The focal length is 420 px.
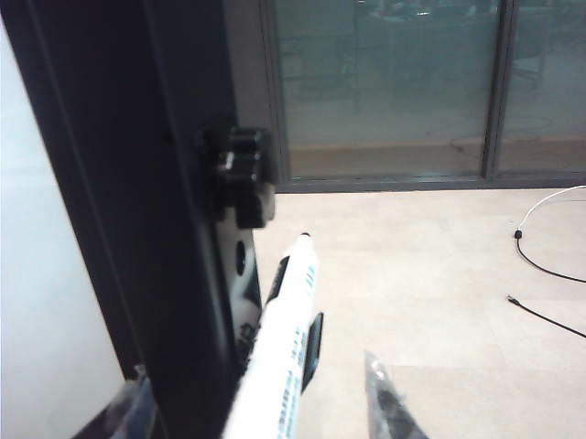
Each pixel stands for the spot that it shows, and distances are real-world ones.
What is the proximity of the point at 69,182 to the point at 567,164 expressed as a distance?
2.447 meters

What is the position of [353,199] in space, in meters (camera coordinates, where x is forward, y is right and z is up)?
(2.158, 0.289, 0.096)

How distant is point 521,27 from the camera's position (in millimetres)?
1792

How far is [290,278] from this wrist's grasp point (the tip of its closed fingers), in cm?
3.8

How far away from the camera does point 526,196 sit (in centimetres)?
210.5

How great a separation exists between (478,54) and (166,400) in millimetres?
2089

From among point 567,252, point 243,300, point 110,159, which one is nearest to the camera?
point 110,159

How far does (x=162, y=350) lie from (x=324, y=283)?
4.818ft

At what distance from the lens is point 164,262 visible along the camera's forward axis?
0.265 ft

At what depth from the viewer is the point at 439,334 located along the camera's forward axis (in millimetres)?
1278

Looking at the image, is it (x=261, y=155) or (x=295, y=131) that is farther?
(x=295, y=131)

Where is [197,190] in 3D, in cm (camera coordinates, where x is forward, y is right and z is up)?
(7.5, -1.8, 0.5)

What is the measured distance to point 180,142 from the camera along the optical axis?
70 millimetres

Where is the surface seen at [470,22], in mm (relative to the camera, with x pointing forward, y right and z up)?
(1798, 739, 843)

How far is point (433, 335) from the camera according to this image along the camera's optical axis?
4.183 feet

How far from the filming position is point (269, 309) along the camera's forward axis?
11.4cm

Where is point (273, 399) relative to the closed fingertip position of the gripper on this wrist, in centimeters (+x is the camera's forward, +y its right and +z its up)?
(-0.9, 0.4, 0.0)

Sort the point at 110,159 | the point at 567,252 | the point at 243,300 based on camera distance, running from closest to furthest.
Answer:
the point at 110,159 → the point at 243,300 → the point at 567,252

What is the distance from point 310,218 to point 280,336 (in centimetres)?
190.4

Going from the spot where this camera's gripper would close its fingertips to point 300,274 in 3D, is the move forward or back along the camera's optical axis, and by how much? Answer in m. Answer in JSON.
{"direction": "forward", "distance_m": 0.036}

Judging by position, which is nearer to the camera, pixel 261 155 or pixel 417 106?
pixel 261 155

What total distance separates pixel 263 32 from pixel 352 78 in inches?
17.61

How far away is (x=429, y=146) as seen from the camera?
206.0 cm

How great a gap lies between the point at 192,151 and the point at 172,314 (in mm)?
35

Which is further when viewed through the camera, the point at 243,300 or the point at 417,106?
the point at 417,106

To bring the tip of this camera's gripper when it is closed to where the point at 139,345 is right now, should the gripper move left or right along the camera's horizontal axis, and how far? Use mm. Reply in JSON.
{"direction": "left", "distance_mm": 26}

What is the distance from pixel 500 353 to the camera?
3.934 ft
